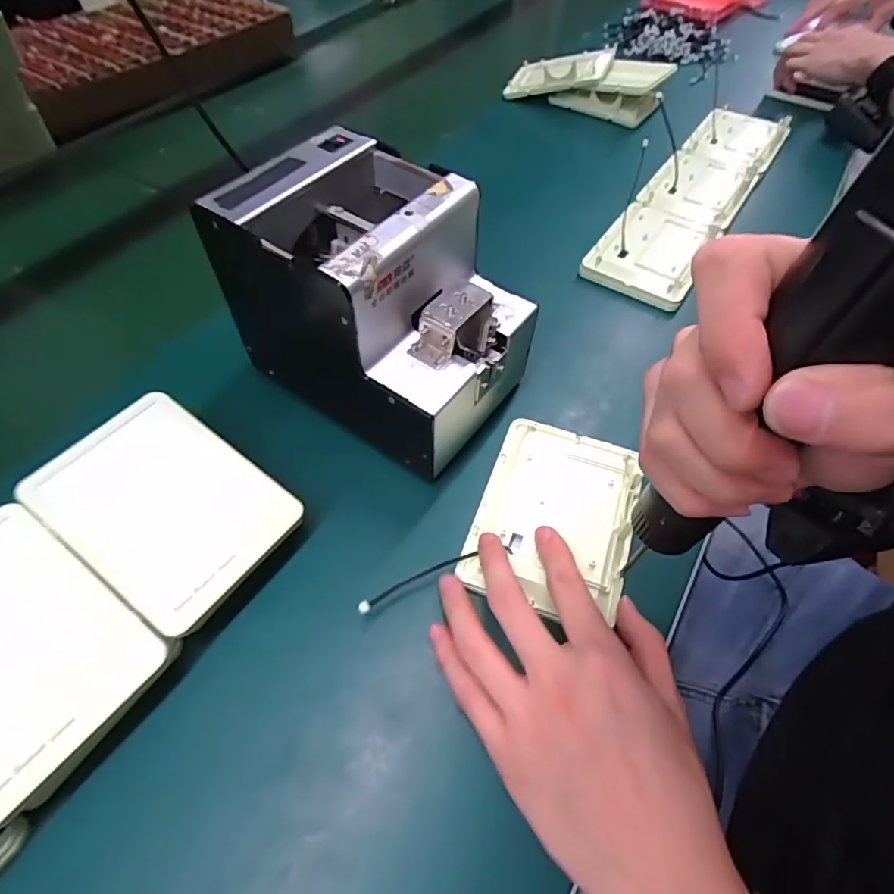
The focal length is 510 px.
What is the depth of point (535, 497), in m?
0.334
